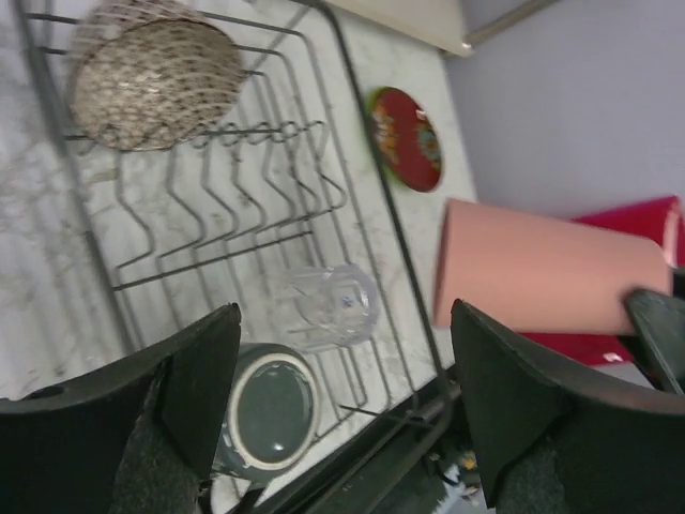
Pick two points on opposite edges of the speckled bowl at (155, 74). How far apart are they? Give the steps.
Real size ~ 11.7 cm
Edges: (69, 74), (245, 74)
Apparent size = 245 - 69 = 176 px
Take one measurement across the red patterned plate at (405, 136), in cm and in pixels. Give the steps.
Real size ~ 15.8 cm
Edges: (385, 87), (427, 191)
Apparent size = sqrt((427 - 385)**2 + (191 - 87)**2) = 112 px
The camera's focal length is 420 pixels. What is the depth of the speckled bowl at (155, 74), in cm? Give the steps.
Distance from the camera = focal length * real size / apparent size = 420 * 11.7 / 176 = 27.9 cm
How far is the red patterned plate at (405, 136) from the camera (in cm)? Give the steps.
Distance from the camera = focal length * real size / apparent size = 420 * 15.8 / 112 = 59.2 cm
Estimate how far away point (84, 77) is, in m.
0.237
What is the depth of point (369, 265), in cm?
52.9
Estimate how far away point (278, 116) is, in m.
0.463
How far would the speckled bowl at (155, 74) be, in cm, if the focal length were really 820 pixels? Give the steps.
Distance from the camera = focal length * real size / apparent size = 820 * 11.7 / 176 = 54.5 cm
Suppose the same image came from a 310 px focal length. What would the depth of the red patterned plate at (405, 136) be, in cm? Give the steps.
Distance from the camera = focal length * real size / apparent size = 310 * 15.8 / 112 = 43.7 cm
